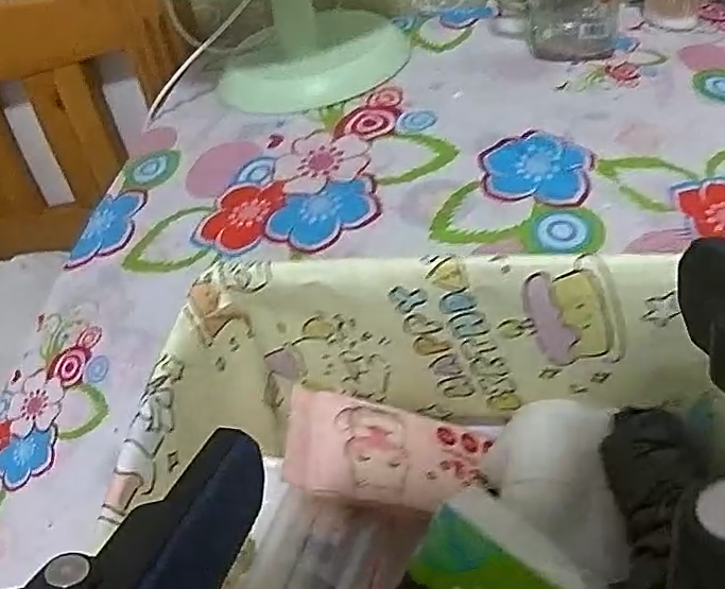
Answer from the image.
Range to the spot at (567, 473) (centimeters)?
20.9 centimetres
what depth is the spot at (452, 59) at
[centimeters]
52.7 centimetres
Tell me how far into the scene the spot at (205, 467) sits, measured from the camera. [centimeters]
10.4 centimetres
